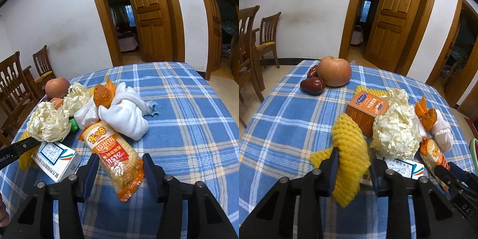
Operator: Not the pixel distance, the real one: how far is the orange box located at (365, 110) from the apple located at (334, 71)?
A) 6 centimetres
B) 12 centimetres
C) 22 centimetres
Robot: B) 12 centimetres
Operator: Quick one: depth of the orange box located at (365, 110)?
A) 7 centimetres
B) 14 centimetres
Robot: B) 14 centimetres
Operator: depth of the apple located at (334, 71)
A) 5 centimetres
B) 20 centimetres
C) 41 centimetres
D) 10 centimetres
Robot: B) 20 centimetres
